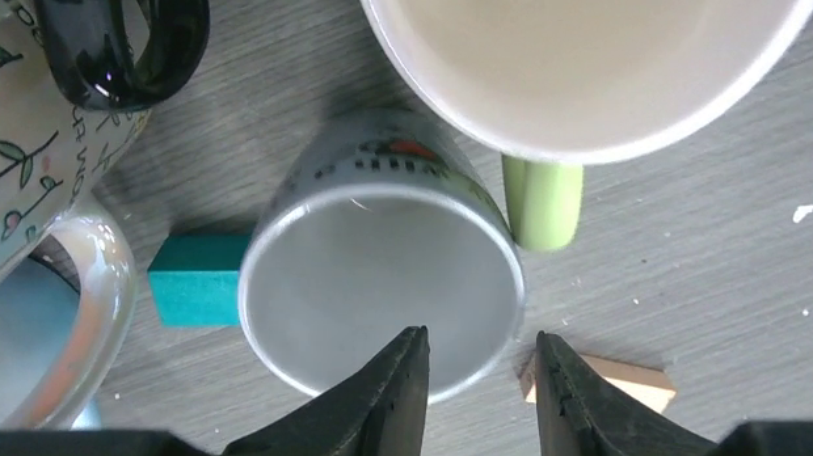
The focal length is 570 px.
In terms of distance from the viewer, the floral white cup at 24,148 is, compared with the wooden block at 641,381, closer.
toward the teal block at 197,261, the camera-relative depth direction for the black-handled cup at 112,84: farther
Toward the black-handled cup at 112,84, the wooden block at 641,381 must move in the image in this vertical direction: up.
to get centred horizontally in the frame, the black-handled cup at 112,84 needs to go right.
